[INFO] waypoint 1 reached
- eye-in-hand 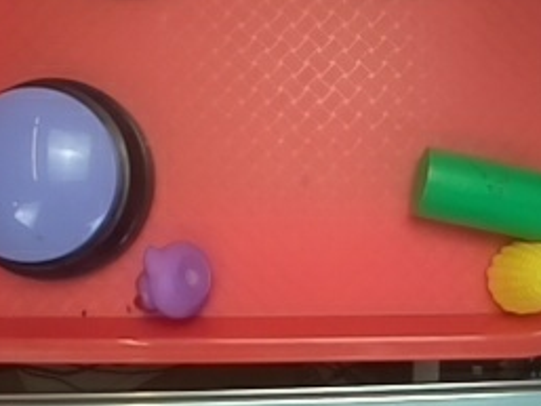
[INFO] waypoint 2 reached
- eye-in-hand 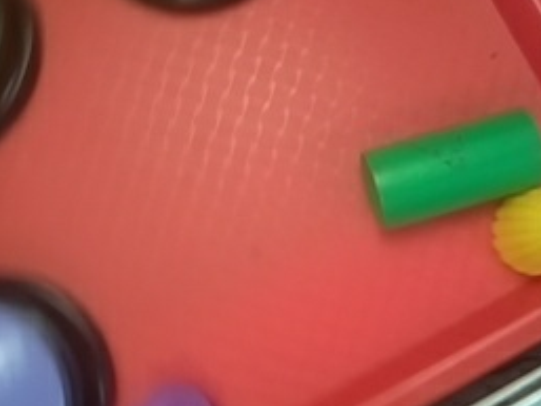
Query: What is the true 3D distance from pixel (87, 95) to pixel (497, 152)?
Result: 16.1 centimetres.
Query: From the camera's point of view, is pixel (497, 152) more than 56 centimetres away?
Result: No.
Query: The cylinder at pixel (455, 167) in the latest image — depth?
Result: 24.4 centimetres.
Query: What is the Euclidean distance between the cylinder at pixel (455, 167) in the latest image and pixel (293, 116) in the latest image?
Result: 6.8 centimetres.
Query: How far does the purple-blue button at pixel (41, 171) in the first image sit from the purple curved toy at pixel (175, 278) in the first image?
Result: 7.1 centimetres.
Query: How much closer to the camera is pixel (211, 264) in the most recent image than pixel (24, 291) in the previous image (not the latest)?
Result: 4.4 centimetres.
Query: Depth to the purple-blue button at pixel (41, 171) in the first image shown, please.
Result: 29.2 centimetres.
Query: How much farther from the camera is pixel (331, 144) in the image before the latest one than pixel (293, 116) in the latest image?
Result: 4.1 centimetres.
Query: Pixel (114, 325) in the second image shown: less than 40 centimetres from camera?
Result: Yes.
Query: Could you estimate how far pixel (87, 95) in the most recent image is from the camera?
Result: 28.4 centimetres.
